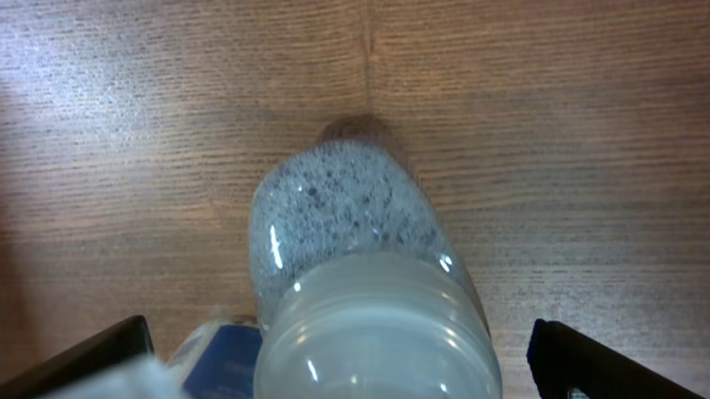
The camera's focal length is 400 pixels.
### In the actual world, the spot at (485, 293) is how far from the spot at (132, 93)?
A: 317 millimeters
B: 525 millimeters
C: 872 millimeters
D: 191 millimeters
D: 191 millimeters

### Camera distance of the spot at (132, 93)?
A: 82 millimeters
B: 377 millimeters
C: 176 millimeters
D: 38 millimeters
C: 176 millimeters

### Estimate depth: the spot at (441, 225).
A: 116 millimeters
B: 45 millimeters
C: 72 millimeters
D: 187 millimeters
D: 187 millimeters

